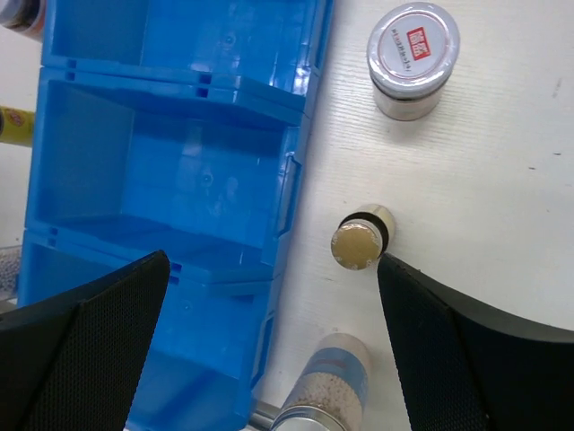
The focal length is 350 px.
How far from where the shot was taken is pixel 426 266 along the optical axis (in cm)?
33.3

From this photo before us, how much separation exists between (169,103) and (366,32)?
0.655ft

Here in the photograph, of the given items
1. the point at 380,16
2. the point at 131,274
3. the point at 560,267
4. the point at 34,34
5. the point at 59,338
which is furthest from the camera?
the point at 34,34

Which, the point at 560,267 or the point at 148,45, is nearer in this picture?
the point at 560,267

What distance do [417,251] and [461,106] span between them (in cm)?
13.9

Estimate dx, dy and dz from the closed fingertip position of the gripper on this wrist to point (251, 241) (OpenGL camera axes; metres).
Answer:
(-0.032, -0.006, -0.233)

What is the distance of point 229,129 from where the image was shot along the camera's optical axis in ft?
1.256

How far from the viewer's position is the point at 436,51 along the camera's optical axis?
0.235m

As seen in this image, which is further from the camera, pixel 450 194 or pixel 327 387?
pixel 450 194

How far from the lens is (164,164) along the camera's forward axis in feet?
1.340

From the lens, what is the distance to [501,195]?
31.1 cm

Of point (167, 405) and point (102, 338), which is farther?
point (167, 405)

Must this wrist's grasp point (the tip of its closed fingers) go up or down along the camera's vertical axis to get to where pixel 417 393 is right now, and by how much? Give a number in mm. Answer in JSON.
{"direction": "down", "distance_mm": 35}

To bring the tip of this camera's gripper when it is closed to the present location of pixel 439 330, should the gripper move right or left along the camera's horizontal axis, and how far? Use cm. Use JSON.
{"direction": "right", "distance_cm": 4.5}

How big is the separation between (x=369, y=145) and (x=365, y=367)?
0.684 feet

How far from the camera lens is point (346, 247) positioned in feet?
0.667

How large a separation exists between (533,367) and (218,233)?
35.7 cm

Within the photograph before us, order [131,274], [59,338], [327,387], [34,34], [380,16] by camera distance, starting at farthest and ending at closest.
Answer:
[34,34], [380,16], [327,387], [131,274], [59,338]

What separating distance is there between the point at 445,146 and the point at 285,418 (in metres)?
0.263

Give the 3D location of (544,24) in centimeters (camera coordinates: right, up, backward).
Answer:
(21.7, 16.5, -29.4)

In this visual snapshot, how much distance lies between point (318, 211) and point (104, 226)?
0.218 m

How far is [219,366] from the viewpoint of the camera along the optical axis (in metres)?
0.403

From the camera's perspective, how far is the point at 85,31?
1.095 feet

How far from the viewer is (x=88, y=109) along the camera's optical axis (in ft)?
1.157

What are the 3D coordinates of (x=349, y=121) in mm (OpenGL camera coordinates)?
(61, 98, -347)

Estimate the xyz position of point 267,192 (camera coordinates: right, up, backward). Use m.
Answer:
(-0.021, 0.030, -0.373)

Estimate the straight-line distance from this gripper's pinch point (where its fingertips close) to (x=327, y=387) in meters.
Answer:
0.155
